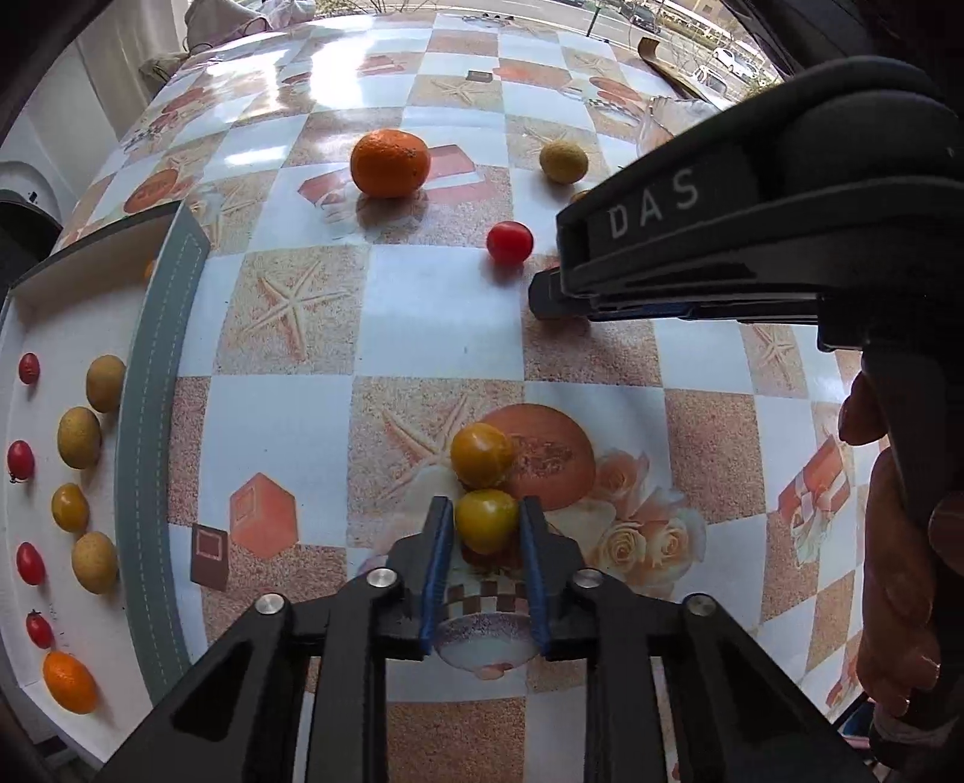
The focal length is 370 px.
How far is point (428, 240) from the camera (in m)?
0.156
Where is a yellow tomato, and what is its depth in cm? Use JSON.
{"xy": [487, 515], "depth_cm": 11.6}
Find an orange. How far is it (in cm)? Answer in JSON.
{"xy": [390, 161], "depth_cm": 13.2}
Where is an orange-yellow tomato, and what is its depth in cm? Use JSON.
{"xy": [483, 452], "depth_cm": 11.9}
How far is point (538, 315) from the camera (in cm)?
14.0
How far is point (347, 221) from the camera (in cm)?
15.2
